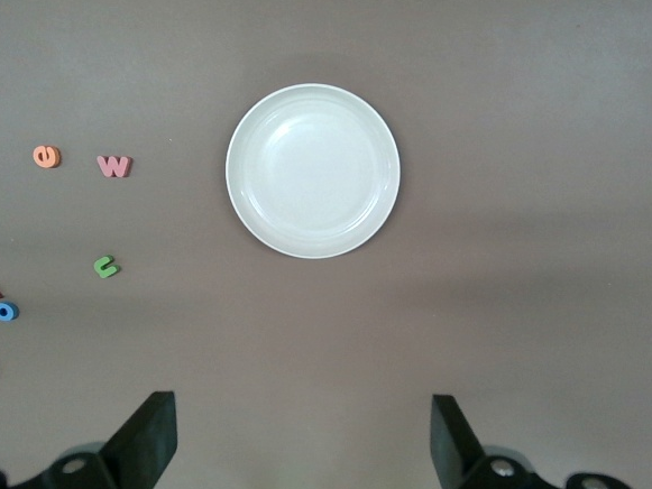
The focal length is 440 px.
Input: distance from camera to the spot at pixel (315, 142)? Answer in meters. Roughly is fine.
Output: approx. 0.51m
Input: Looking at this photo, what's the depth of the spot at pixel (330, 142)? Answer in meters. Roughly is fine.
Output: approx. 0.51m
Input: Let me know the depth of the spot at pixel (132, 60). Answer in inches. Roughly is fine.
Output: approx. 19in
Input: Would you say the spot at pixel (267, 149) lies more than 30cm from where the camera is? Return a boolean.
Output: true
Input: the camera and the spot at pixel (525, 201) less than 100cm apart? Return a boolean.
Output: true
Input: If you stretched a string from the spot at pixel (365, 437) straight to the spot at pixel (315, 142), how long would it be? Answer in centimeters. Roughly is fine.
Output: approx. 41cm
